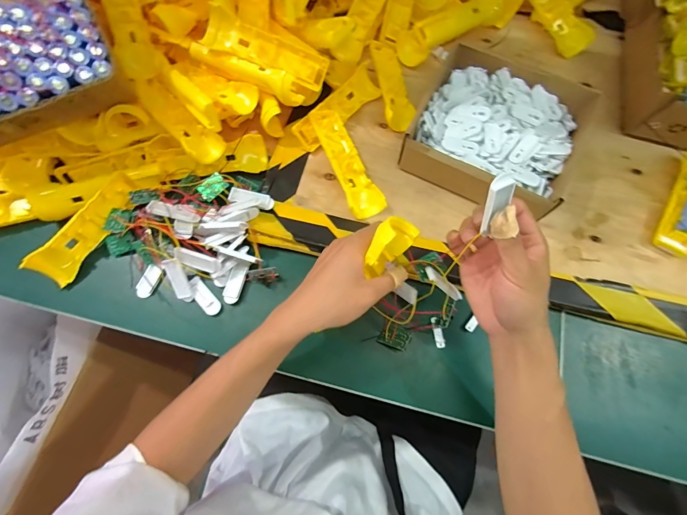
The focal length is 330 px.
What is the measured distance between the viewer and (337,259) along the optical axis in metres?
0.320

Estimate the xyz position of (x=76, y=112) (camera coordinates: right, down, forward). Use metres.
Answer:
(-0.326, -0.177, 0.407)

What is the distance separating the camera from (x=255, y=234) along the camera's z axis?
444 millimetres

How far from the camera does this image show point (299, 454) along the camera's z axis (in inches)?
19.57

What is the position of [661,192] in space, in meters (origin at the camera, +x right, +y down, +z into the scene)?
(0.443, -0.090, 0.464)

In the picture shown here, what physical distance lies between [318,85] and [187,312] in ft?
1.137

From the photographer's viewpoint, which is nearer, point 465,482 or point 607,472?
point 465,482

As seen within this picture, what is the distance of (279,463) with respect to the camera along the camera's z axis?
1.592ft

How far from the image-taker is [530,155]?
17.05 inches

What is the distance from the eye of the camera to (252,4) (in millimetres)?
479

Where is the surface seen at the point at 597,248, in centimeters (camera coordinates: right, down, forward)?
(33.5, -1.2, 44.0)

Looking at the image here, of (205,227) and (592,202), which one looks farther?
(592,202)

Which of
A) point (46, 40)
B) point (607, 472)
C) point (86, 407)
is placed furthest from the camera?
point (607, 472)

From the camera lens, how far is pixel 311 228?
0.454 m

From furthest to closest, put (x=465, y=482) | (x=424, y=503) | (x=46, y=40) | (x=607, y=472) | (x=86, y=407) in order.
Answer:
1. (x=607, y=472)
2. (x=86, y=407)
3. (x=465, y=482)
4. (x=424, y=503)
5. (x=46, y=40)

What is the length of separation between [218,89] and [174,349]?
0.540 meters

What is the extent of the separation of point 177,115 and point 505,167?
44.1cm

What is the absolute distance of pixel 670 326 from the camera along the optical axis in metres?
0.404

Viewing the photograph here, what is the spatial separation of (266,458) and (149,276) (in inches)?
12.17

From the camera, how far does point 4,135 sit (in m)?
0.373

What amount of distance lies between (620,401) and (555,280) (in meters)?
0.154

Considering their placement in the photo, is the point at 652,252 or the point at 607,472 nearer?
the point at 652,252

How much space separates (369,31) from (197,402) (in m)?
0.580
